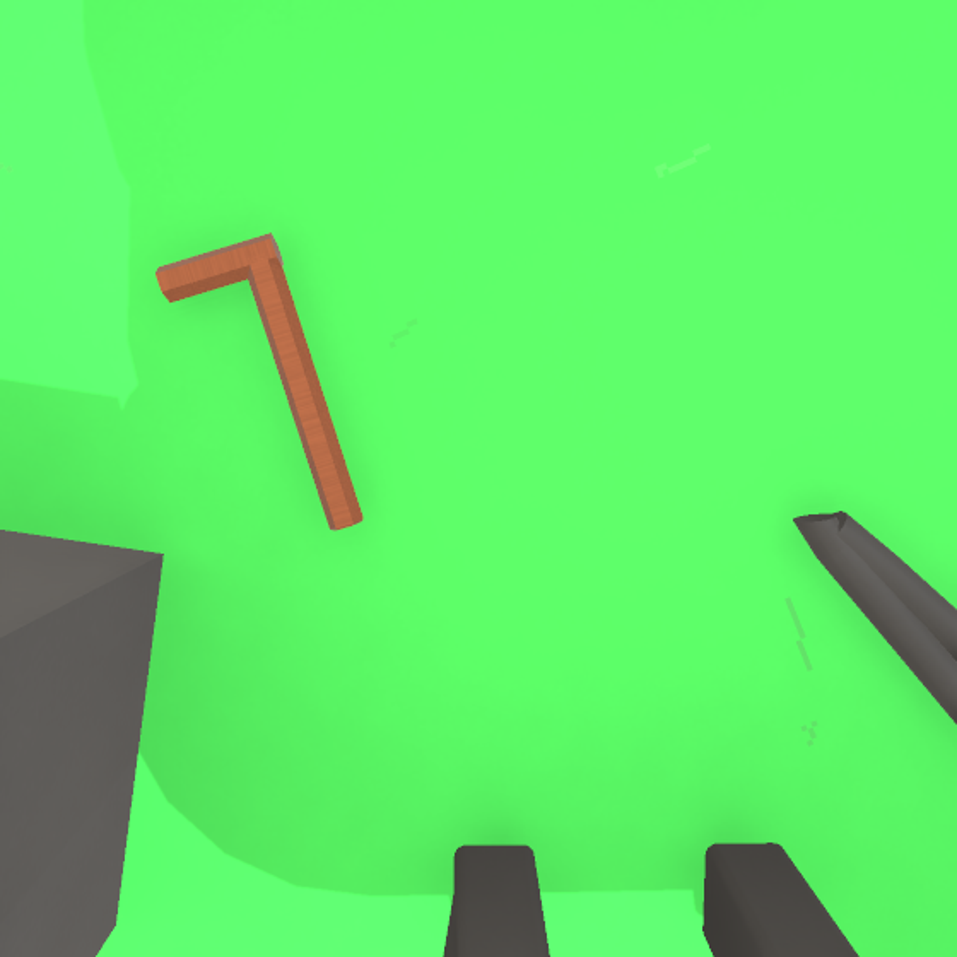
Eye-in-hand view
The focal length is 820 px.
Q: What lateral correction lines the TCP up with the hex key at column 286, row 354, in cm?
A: My estimate is 3.9cm left.
